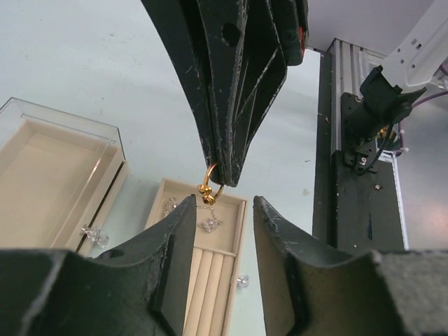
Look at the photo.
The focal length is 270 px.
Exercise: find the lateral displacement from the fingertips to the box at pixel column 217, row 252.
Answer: 10mm left
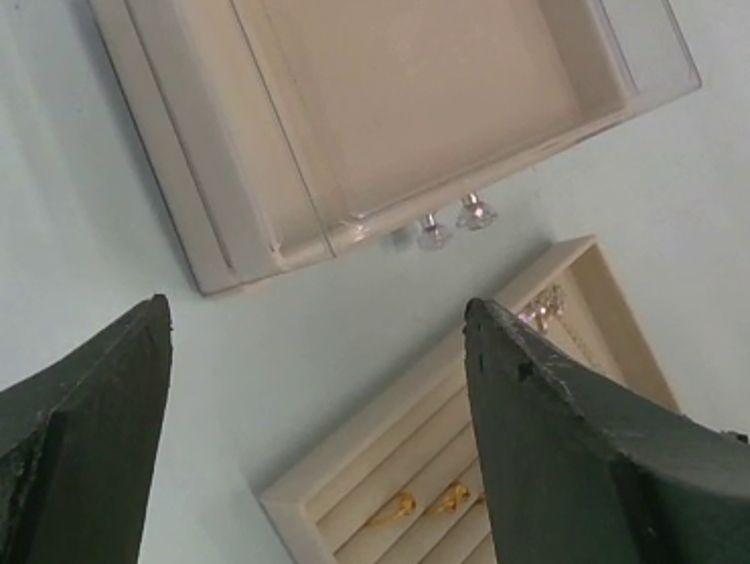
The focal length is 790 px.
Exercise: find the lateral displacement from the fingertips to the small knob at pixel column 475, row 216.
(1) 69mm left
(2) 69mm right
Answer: 2
